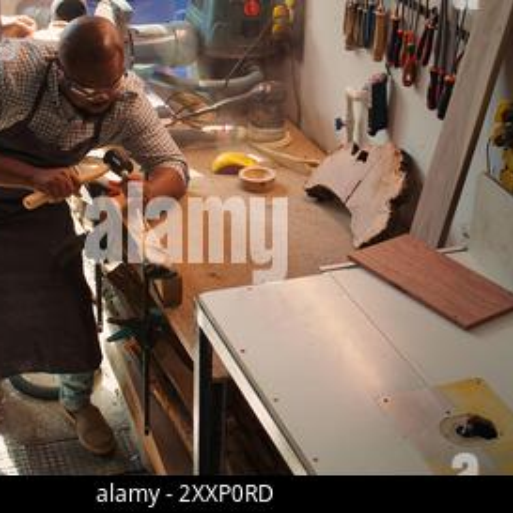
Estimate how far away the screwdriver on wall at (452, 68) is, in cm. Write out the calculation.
Endpoints: (465, 5), (441, 119)
Physical size ~ 25.9 cm
Size in the image = sqrt((465 - 441)**2 + (119 - 5)**2) = 116 px
Focal length ~ 960 px
Distance from the camera = focal length * physical size / size in the image = 960 * 25.9 / 116 = 214.3 cm
